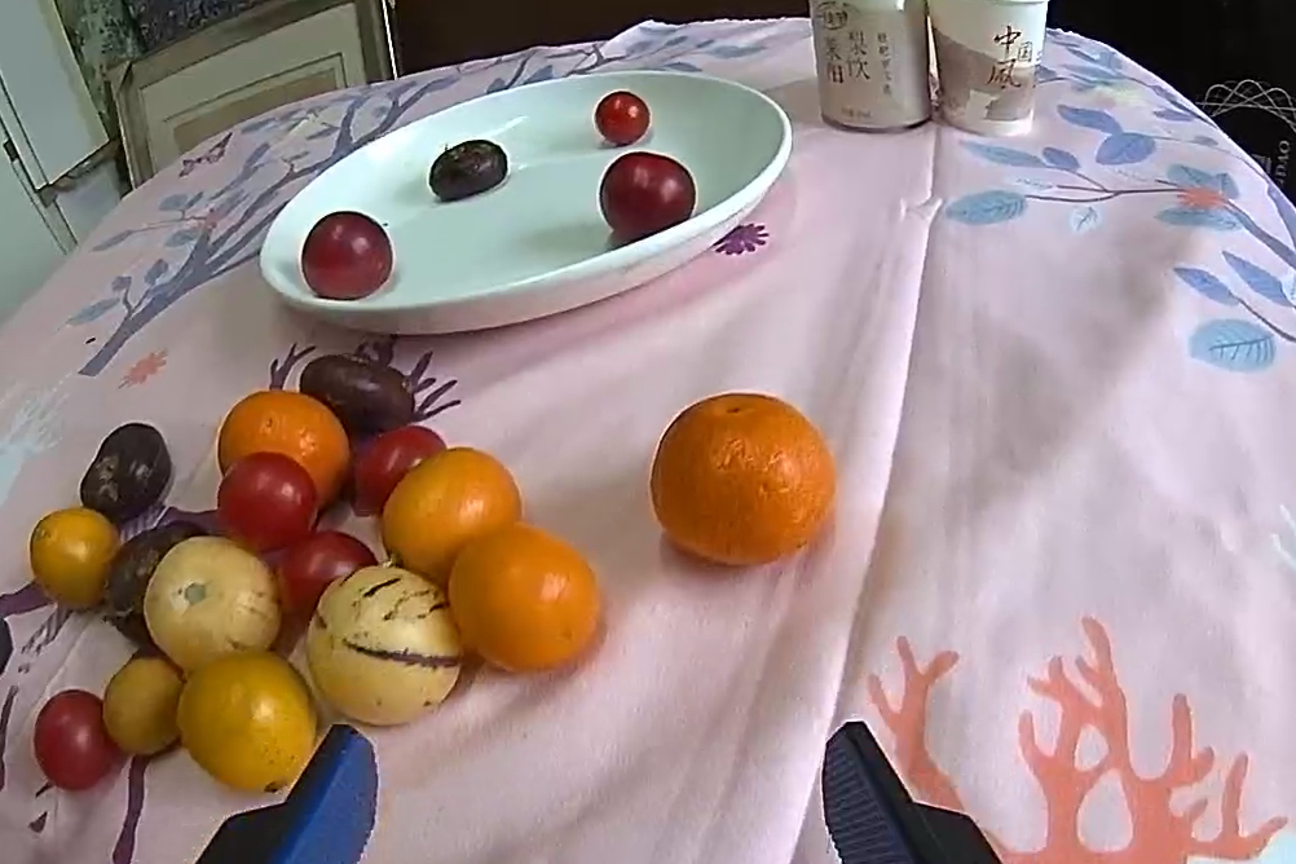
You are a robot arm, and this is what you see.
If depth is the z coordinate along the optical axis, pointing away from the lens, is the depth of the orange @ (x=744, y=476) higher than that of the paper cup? no
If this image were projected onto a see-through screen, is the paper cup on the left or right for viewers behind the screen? left
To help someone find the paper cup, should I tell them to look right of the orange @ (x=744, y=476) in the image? yes
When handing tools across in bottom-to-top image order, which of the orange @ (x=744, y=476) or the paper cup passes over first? the orange
